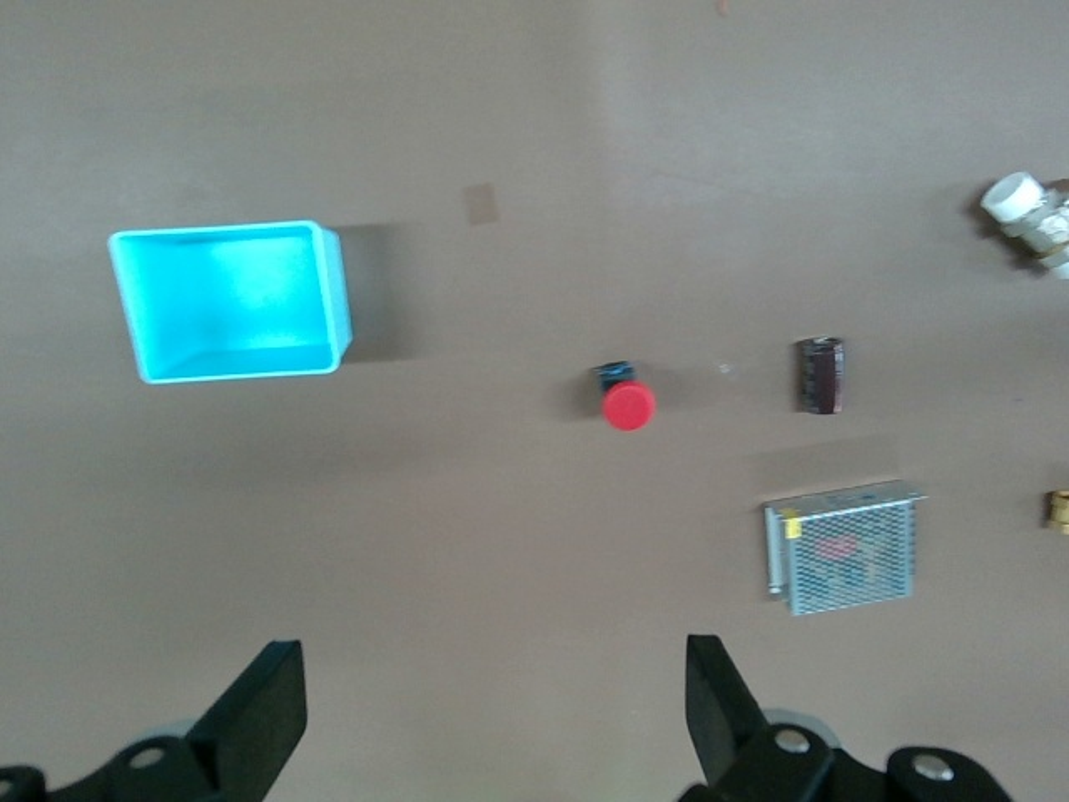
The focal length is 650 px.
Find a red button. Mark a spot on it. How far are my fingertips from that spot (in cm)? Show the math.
Where the fingertips would meet: at (499, 653), depth: about 16.4 cm
Red button: at (628, 405), depth: about 50.3 cm
Ahead = object depth - fingertip depth = 50.3 - 16.4 = 33.9 cm
Right of the fingertips: about 7.9 cm
Down from the fingertips: about -6.5 cm
Distance = sqrt(ahead^2 + right^2 + down^2) = sqrt(33.9^2 + 7.9^2 + (-6.5)^2) = 35.4 cm
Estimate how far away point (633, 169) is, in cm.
50.9
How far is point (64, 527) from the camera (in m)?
0.582
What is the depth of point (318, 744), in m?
0.654
